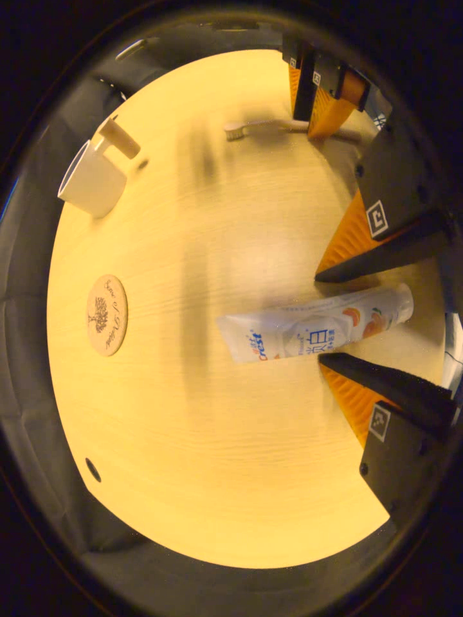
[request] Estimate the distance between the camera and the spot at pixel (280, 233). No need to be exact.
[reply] 159 mm
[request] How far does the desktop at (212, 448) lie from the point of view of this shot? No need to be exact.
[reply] 158 mm
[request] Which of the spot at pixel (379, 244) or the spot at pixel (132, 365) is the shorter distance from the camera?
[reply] The spot at pixel (379, 244)
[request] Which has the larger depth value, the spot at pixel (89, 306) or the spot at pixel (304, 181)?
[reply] The spot at pixel (89, 306)
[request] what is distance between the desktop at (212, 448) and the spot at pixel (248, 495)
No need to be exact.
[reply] 74 mm
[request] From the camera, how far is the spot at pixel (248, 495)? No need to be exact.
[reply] 145 mm
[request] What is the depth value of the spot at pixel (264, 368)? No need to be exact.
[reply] 153 mm
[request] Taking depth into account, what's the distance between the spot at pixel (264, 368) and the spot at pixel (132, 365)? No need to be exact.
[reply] 153 mm
